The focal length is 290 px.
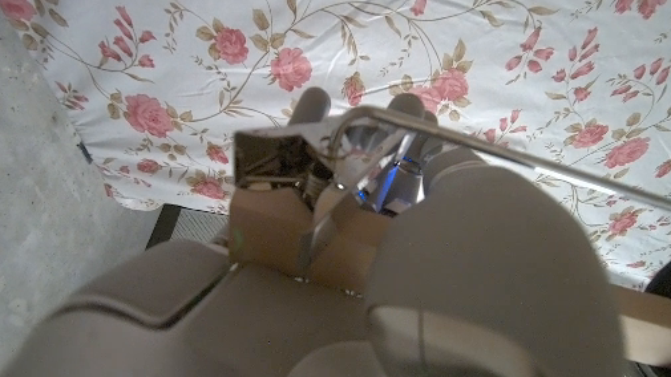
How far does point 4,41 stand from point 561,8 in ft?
3.005

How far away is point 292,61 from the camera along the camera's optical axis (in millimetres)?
456

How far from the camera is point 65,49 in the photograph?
0.468 meters

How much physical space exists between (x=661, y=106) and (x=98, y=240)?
4.533 ft

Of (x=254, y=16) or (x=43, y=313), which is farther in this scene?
(x=43, y=313)

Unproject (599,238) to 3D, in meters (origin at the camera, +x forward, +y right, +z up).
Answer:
(0.682, 0.627, -0.110)

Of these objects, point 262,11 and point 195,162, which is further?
point 195,162

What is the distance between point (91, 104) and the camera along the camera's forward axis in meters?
0.530

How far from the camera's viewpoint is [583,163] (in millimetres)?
545

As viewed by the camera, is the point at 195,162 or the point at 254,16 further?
the point at 195,162

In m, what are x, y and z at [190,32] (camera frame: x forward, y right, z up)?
(0.439, -0.204, 0.202)

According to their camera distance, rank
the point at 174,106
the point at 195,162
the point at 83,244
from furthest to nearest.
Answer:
1. the point at 83,244
2. the point at 195,162
3. the point at 174,106

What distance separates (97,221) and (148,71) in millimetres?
685

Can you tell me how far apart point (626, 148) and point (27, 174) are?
1.187 metres

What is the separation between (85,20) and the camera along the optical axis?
438 millimetres

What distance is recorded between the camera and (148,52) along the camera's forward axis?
1.515 feet

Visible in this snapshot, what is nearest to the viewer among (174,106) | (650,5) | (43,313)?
(650,5)

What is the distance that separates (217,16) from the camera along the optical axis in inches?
16.63

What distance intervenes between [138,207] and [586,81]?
3.063ft

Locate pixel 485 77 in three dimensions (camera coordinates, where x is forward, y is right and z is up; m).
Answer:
(0.452, 0.225, 0.151)

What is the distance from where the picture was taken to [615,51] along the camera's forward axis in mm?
416

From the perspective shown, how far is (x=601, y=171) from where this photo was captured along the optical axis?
55.6cm

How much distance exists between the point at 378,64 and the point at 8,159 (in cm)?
74.3
